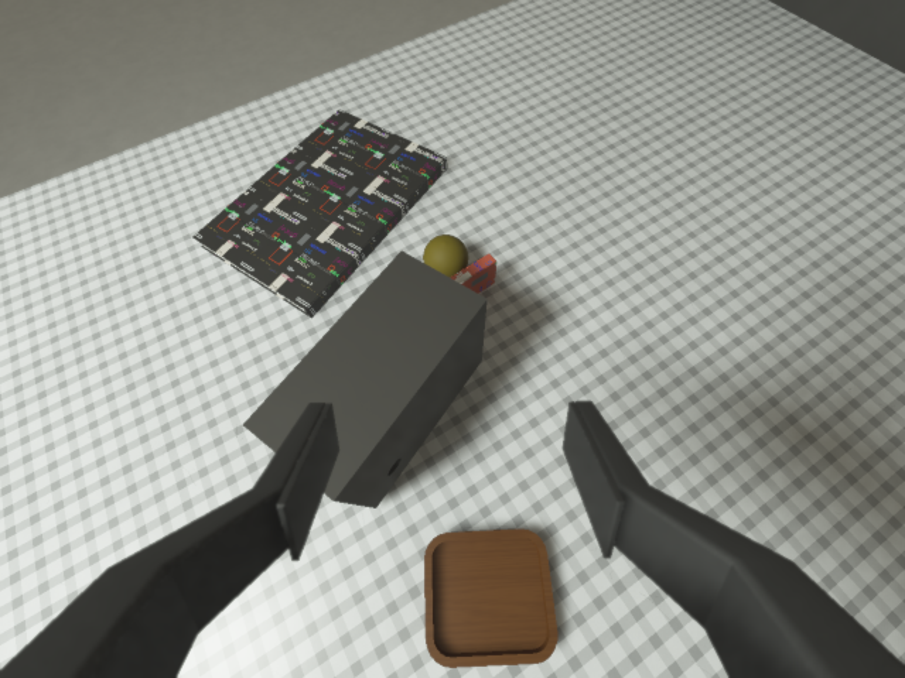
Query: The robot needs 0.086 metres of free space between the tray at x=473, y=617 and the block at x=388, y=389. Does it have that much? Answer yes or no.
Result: No.
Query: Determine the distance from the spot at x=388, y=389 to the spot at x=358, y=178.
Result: About 0.269 metres.
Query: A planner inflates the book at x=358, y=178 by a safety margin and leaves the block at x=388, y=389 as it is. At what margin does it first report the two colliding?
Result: About 0.080 metres.
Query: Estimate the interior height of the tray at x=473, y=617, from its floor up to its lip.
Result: About 0.008 metres.
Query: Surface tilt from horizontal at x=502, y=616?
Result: About 0 degrees.
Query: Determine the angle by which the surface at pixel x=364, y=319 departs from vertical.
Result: About 90 degrees.
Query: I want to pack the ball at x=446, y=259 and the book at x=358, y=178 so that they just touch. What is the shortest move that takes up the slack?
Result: About 0.053 metres.
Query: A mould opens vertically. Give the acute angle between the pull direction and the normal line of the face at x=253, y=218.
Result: About 0 degrees.
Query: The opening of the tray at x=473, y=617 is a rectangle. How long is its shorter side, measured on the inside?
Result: About 0.061 metres.
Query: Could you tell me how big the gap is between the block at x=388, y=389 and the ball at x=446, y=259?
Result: About 0.037 metres.
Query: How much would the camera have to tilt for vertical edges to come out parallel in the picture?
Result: About 65 degrees.
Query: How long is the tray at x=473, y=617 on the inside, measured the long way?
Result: About 0.069 metres.
